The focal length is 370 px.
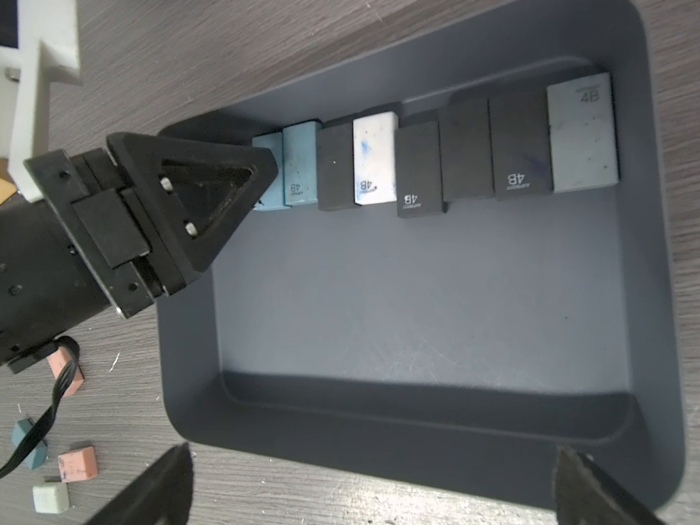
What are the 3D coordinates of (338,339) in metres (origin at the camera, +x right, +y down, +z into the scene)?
(-0.006, 0.044, 0.232)

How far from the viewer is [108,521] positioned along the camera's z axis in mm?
77

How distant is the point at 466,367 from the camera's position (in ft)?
0.632

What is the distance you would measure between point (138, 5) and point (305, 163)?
0.243 m

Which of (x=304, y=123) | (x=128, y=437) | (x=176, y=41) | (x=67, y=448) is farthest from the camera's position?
(x=67, y=448)

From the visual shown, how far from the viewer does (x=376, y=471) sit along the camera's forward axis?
0.625 ft

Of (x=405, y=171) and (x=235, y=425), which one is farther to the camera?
(x=235, y=425)

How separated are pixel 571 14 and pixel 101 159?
8.03 inches

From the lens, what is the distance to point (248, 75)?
267 mm

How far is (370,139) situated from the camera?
0.205m

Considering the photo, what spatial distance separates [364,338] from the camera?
222 millimetres

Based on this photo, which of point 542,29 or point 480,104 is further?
point 480,104

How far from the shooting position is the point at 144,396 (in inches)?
13.62

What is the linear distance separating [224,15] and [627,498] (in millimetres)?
331

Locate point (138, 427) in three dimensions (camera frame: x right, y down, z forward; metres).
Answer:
(-0.184, 0.135, 0.351)

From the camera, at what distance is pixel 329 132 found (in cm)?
21.8

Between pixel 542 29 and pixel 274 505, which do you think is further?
pixel 274 505

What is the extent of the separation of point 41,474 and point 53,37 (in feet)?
1.493

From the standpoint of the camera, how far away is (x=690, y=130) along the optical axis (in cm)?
14.2

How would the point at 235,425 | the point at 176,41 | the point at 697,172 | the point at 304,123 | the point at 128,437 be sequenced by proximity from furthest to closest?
the point at 128,437
the point at 176,41
the point at 235,425
the point at 304,123
the point at 697,172

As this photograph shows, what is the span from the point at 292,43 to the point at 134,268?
6.61 inches

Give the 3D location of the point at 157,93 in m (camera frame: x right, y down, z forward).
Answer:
(-0.159, -0.132, 0.322)

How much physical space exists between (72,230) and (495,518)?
0.763 ft
